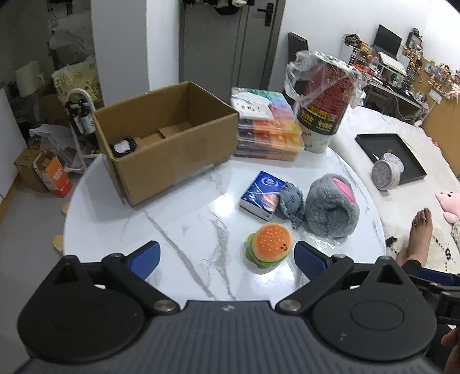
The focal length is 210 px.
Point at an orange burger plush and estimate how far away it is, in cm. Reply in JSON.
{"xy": [267, 247], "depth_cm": 25.4}
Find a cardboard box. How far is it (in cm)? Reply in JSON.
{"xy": [178, 116], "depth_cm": 42.5}
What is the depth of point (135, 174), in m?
0.258
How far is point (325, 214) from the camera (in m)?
0.283
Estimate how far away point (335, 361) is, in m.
0.035
